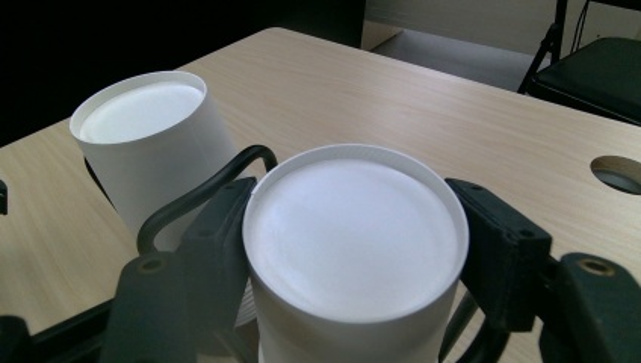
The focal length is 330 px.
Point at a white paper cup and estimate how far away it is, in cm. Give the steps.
Pixel: (147, 124)
Opposite edges: (97, 177), (216, 108)
Size in pixels = √((216 − 97)² + (177 − 108)²) = 138 px
True size ≈ 5.4 cm
Depth = focal length × true size ÷ size in pixels = 330 × 5.4 ÷ 138 = 12.9 cm
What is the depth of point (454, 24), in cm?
145.1
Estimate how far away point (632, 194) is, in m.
0.29
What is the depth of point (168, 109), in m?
0.13
